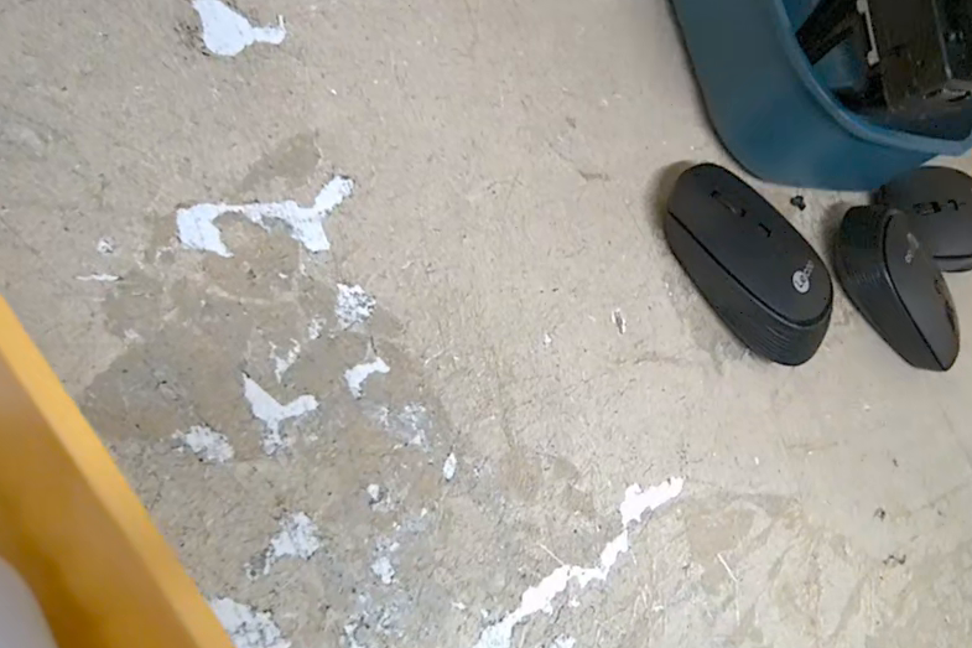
> To grasp the black mice located at (750, 259), what opening width is needed? Measure in centimetres.
5.1 cm
> Okay, and how long is the black mice located at (750, 259)? Measure in centimetres.
9.2 cm
